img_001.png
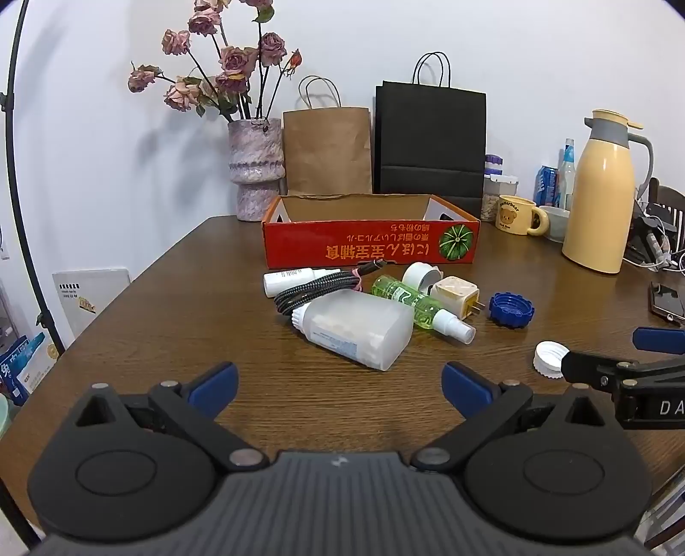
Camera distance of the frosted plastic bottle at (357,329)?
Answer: Around 10.4 inches.
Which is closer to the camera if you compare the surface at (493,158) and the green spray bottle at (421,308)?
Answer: The green spray bottle at (421,308) is closer to the camera.
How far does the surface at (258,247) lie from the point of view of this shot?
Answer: About 22.3 inches from the camera.
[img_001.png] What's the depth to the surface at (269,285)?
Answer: Roughly 14.6 inches.
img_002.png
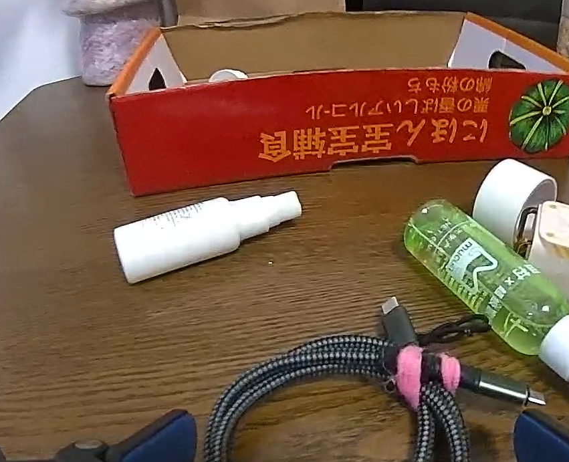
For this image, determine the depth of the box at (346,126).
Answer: It's about 12.2 inches away.
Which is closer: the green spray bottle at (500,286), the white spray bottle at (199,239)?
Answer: Going with the green spray bottle.
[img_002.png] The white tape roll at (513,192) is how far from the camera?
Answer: Somewhere near 8.9 inches.
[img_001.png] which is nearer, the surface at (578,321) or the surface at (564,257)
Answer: the surface at (578,321)
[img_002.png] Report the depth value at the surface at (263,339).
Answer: The camera is 8.3 inches from the surface at (263,339).
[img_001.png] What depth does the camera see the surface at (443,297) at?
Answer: It's about 13.3 inches away.
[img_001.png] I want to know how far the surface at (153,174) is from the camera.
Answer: About 30.0 inches.
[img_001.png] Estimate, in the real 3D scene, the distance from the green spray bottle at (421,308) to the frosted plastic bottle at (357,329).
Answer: Close to 3.4 inches.
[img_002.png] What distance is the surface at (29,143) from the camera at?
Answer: The camera is 17.3 inches from the surface at (29,143).
